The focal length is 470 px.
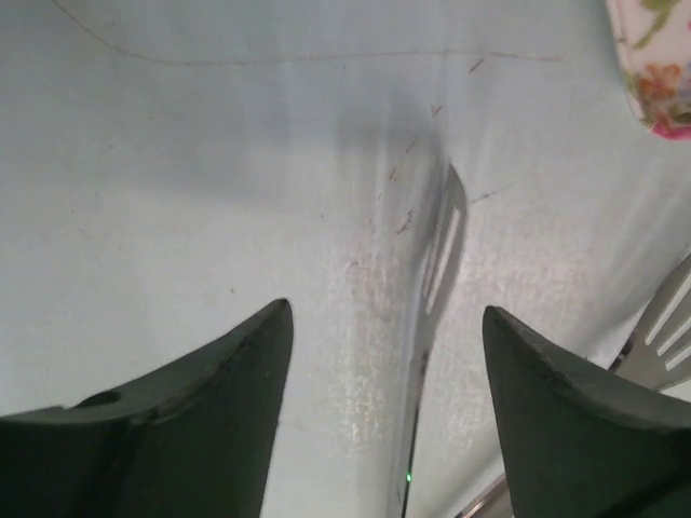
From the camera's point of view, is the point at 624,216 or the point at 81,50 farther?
the point at 624,216

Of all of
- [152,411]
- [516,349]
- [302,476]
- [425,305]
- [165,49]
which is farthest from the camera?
[302,476]

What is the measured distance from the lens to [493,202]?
0.175 metres

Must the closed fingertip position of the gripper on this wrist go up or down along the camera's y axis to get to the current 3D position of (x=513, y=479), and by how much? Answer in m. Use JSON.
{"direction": "down", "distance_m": 0.036}

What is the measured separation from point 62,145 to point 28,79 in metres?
0.021

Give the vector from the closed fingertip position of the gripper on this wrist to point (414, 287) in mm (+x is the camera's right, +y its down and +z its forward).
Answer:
(16, -6, 44)

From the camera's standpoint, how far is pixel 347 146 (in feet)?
0.541

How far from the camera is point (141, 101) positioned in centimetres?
15.9

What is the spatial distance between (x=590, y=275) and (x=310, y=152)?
0.128m

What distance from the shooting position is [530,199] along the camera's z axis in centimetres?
17.4

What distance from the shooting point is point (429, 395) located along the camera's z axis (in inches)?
8.77

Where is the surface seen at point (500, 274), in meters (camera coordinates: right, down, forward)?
(0.065, 0.007, 0.190)

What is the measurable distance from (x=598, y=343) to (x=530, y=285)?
2.03 inches

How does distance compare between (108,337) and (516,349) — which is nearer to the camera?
(516,349)

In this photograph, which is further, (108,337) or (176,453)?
(108,337)

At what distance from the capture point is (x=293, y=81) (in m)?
0.155

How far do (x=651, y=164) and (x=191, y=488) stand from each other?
18.2 centimetres

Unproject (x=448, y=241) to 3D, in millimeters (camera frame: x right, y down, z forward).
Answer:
(42, -7, 183)

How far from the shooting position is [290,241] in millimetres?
183

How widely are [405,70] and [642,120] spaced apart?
0.079 m

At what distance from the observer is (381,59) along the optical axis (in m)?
0.151

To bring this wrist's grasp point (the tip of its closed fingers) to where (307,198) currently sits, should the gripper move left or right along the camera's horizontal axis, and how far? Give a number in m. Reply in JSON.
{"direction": "left", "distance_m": 0.026}

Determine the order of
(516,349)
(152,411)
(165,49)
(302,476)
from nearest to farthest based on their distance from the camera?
(152,411)
(516,349)
(165,49)
(302,476)

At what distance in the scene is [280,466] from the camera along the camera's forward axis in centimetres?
24.7

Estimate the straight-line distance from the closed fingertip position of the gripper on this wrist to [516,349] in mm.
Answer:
52

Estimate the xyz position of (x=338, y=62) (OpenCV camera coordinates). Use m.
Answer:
(-0.002, -0.064, 0.152)

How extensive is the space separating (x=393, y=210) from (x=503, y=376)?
0.080 meters
